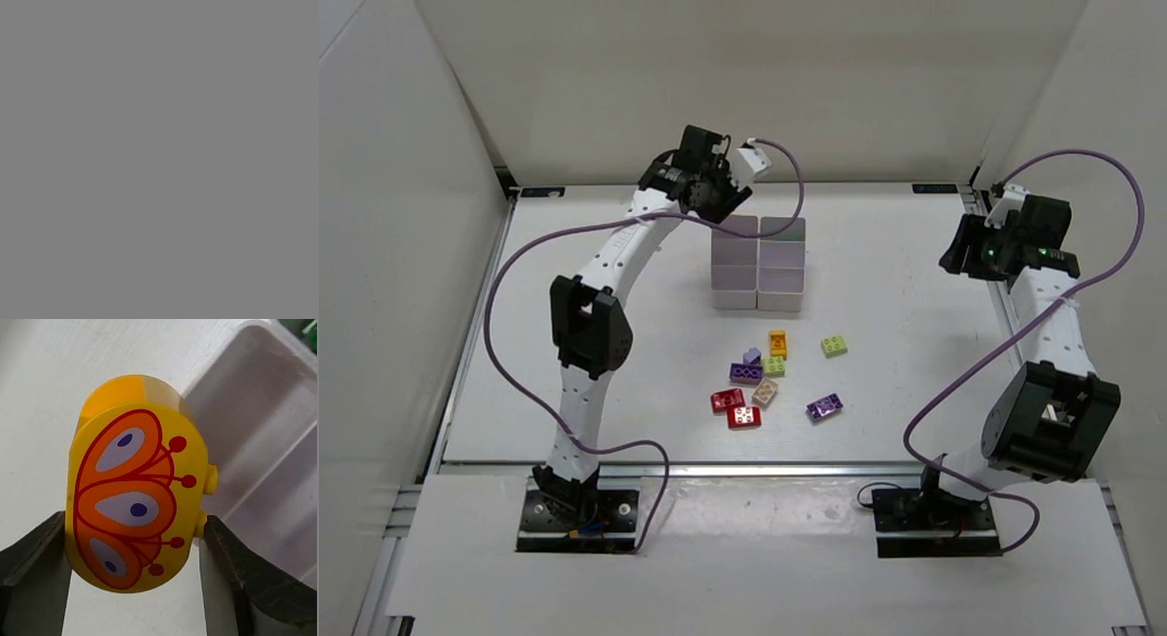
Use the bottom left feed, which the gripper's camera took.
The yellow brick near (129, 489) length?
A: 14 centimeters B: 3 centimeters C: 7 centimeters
C
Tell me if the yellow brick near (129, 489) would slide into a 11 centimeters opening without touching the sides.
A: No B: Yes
B
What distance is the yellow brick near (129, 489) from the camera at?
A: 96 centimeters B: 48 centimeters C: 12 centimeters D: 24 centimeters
C
